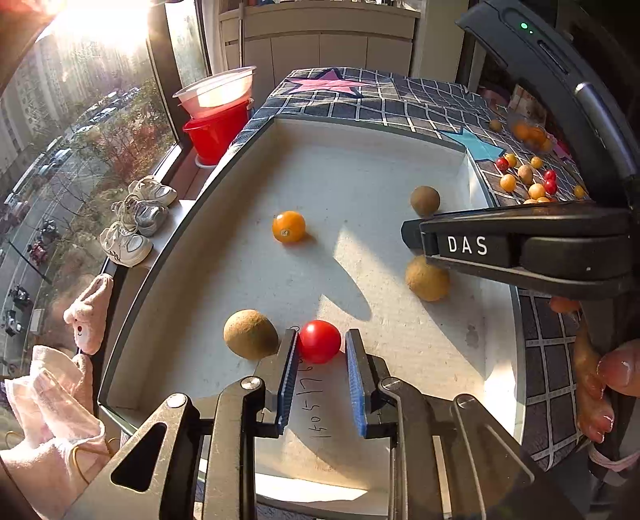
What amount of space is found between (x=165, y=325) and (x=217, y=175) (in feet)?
0.366

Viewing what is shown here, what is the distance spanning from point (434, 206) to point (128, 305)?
892mm

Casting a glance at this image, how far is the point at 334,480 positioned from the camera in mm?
91

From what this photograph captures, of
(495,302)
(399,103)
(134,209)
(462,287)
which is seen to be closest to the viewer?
(495,302)

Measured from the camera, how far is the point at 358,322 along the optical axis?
13.7 centimetres

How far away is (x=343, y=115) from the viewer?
0.301 m

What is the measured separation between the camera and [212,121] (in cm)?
83.3

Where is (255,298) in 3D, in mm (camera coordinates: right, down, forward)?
(-40, 15, 145)

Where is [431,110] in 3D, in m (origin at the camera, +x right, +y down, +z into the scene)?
(0.188, -0.280, 0.326)

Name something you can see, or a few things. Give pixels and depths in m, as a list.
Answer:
- shallow white tray (360,132): 0.223 m
- red cherry tomato (319,341): 0.111 m
- orange fruit (289,227): 0.154 m
- red tub (218,116): 0.816 m

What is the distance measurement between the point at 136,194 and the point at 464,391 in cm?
95.5

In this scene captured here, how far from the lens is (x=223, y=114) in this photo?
81.8 cm

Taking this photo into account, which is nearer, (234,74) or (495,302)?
(495,302)

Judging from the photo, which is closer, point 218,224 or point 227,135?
point 218,224

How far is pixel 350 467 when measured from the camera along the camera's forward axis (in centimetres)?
9.5

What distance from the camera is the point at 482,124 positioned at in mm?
335

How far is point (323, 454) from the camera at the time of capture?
0.098 metres

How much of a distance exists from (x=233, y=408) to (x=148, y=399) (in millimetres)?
93
